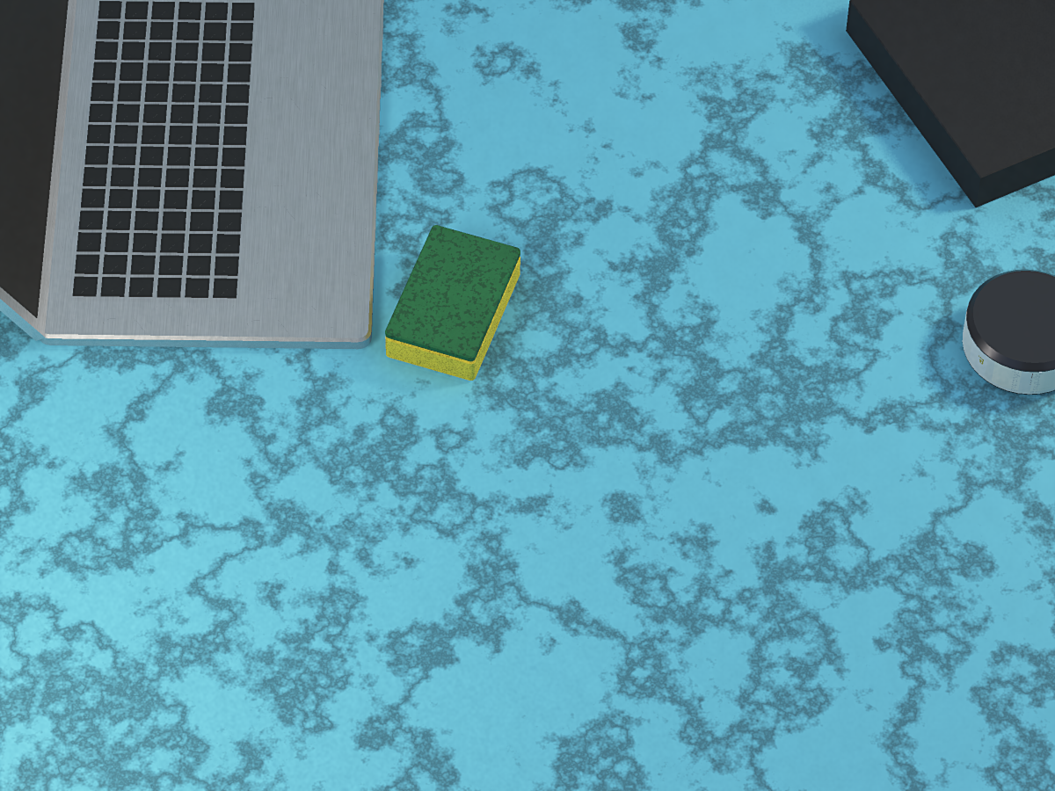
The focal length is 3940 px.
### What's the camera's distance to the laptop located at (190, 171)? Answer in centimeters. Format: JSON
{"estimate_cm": 273}

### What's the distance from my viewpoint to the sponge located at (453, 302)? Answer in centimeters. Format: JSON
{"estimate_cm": 265}

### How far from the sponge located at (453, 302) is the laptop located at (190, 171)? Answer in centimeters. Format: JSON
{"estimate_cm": 22}

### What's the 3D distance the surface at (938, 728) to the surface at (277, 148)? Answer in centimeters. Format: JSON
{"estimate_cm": 63}

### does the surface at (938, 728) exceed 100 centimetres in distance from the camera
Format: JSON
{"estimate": true}

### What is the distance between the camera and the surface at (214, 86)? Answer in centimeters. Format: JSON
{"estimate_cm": 277}

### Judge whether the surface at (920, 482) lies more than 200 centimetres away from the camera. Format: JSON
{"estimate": true}

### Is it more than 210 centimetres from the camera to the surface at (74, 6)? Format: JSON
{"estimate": true}

